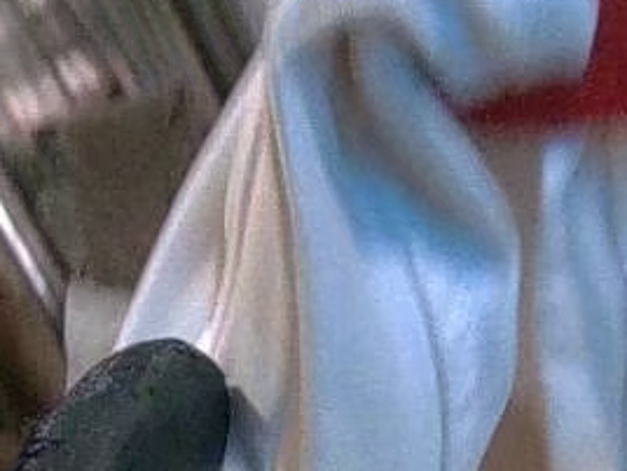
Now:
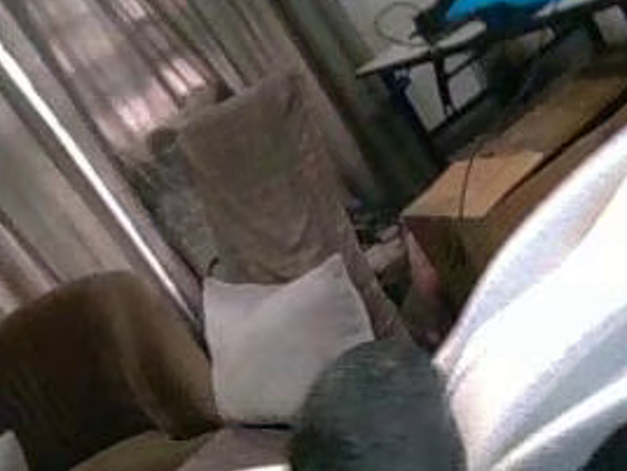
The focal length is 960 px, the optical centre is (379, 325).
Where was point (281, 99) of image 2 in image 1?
[168, 106]
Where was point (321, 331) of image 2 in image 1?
hidden
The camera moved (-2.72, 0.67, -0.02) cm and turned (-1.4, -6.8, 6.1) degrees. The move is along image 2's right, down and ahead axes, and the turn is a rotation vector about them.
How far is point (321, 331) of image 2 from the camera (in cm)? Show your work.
Match in image 1: hidden, so can't triangulate
Estimated depth: about 116.9 cm
